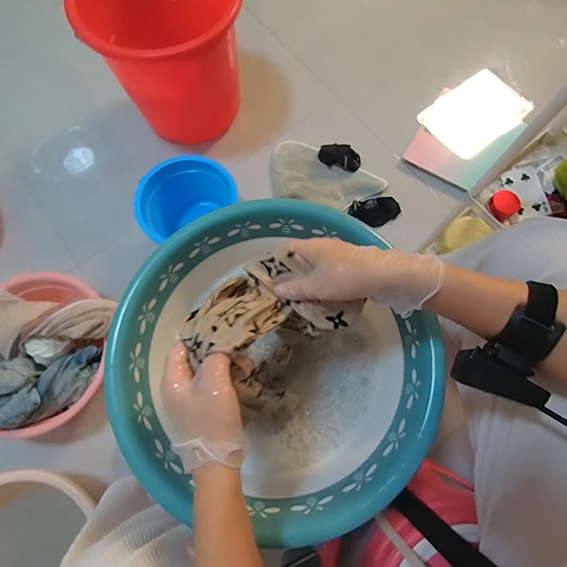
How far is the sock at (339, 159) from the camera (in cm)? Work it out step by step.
Edge pixels: (317, 152), (361, 162)
Real size: about 11.1 cm
Size in the image = sqrt((361 - 317)^2 + (162 - 152)^2) = 45 px
Focal length: about 350 px
Depth = focal length * real size / size in the image = 350 * 11.1 / 45 = 86.3 cm
